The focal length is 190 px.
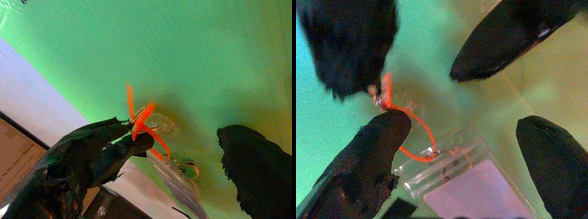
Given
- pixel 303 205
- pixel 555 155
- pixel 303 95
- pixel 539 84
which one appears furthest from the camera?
pixel 539 84

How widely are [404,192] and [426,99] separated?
0.068 m

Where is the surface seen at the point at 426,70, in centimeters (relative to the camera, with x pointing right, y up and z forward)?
(-1.1, 2.6, 12.4)

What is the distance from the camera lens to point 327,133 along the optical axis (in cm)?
12.0

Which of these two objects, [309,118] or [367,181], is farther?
[309,118]

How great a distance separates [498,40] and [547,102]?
0.297 feet

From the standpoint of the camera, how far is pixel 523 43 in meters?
0.078

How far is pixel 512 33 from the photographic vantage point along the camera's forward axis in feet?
0.260

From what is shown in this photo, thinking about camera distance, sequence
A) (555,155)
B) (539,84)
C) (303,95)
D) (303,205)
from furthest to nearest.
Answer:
(539,84)
(303,95)
(555,155)
(303,205)

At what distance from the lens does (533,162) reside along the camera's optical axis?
8.5cm

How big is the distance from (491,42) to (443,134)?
0.070m

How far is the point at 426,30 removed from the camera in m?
0.121

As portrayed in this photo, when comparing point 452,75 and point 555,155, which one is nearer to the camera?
point 555,155

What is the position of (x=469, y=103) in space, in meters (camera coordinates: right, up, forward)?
(0.019, 0.004, 0.135)

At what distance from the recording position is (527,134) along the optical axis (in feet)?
0.302

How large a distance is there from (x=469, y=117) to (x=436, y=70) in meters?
0.041

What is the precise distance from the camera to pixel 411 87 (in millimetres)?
122

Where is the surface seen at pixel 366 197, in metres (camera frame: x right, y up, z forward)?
(-0.026, -0.030, 0.063)

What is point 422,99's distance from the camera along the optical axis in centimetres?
12.6

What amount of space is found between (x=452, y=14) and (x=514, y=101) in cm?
7.8

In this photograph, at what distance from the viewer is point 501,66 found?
0.313 feet

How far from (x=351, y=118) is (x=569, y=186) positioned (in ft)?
0.393

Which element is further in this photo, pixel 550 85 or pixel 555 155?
pixel 550 85
